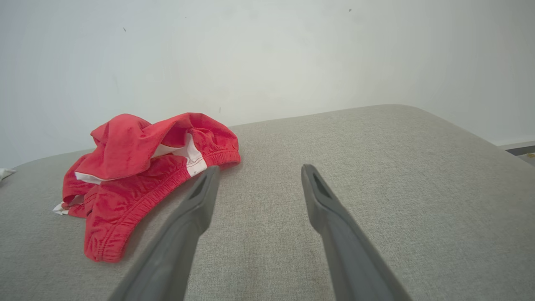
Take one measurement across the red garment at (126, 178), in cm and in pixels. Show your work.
Real span ≈ 21.4 cm
Edge pixels: (80, 217), (204, 115)
Span in pixels = √((204 − 80)² + (217 − 115)²) = 161 px
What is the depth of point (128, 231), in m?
0.208
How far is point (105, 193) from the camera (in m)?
0.218
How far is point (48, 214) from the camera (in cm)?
27.6
